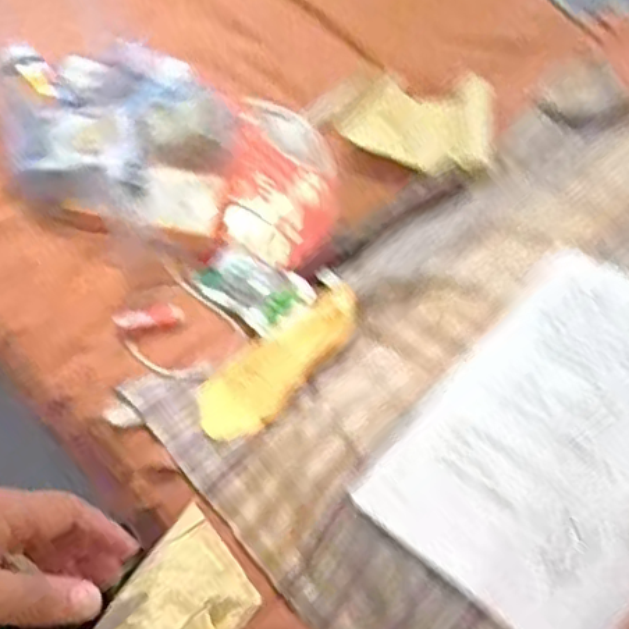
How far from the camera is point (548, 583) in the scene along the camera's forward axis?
1.886ft

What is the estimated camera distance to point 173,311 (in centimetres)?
79.4

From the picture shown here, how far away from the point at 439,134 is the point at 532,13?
9.74 inches

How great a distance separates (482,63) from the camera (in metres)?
1.039

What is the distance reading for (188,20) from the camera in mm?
1073

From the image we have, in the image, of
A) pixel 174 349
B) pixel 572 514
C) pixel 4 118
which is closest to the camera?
pixel 572 514

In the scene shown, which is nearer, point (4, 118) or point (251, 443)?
point (251, 443)

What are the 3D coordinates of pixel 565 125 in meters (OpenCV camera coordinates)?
(0.273, -0.205, 0.889)

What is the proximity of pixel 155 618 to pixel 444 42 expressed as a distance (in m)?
0.857

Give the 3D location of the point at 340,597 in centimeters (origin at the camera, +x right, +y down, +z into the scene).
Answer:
(2.1, 22.8, 64.5)

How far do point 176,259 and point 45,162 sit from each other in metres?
0.162

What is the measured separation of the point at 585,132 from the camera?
0.865 m

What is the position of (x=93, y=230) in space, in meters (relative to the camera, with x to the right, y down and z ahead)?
(-0.221, -0.084, 0.806)

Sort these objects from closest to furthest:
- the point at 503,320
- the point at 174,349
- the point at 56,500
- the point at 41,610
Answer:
1. the point at 41,610
2. the point at 56,500
3. the point at 503,320
4. the point at 174,349

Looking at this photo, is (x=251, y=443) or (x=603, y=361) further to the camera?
(x=251, y=443)

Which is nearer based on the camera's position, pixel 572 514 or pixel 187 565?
pixel 187 565

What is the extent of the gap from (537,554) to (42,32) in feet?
2.926

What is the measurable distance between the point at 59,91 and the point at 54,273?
0.697 ft

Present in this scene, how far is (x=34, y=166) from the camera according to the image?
2.623 feet

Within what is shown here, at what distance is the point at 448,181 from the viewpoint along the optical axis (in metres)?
0.845

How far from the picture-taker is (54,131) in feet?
2.662

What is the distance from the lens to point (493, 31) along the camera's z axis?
40.78 inches

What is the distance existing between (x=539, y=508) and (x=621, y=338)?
0.155 meters
